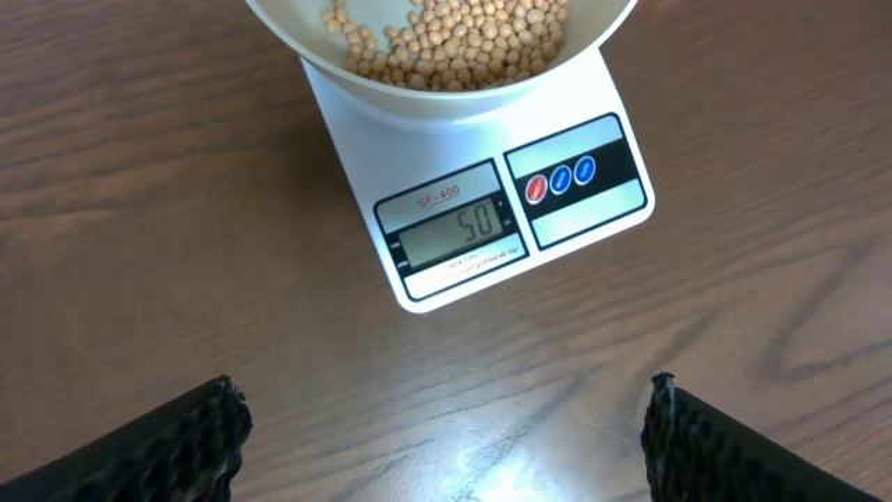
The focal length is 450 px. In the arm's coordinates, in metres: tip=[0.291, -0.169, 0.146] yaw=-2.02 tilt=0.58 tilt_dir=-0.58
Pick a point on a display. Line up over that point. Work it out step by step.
Display: pixel (453, 232)
Spot straight below the gripper: (422, 345)
Offset right in the picture ≈ 0.015 m
Offset up in the picture ≈ 0.061 m
Picture right, in the arm's axes = (cos(yaw), sin(yaw)) = (cos(-2.02), sin(-2.02)) = (-0.434, -0.901)
Picture up, in the arm's axes = (-sin(yaw), cos(yaw)) = (0.901, -0.434)
Move = offset right × picture right + offset up × picture up = 0.015 × (-0.434, -0.901) + 0.061 × (0.901, -0.434) = (0.048, -0.040) m
Target = tip + move = (0.291, -0.169) + (0.048, -0.040) = (0.339, -0.209) m
Length of the move = √(0.048² + (-0.040)²) = 0.062 m
Lined up before the move (within 0.02 m)? 0.062 ≥ 0.02, so no
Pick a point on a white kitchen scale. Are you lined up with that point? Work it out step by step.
White kitchen scale: pixel (491, 193)
Spot straight below the gripper: (422, 345)
Offset right in the picture ≈ 0.034 m
Offset up in the picture ≈ 0.081 m
Picture right, in the arm's axes = (cos(yaw), sin(yaw)) = (cos(-2.02), sin(-2.02)) = (-0.434, -0.901)
Picture up, in the arm's axes = (-sin(yaw), cos(yaw)) = (0.901, -0.434)
Move = offset right × picture right + offset up × picture up = 0.034 × (-0.434, -0.901) + 0.081 × (0.901, -0.434) = (0.058, -0.066) m
Target = tip + move = (0.291, -0.169) + (0.058, -0.066) = (0.349, -0.235) m
Length of the move = √(0.058² + (-0.066)²) = 0.088 m
Lined up (within 0.02 m)? 0.088 ≥ 0.02, so no
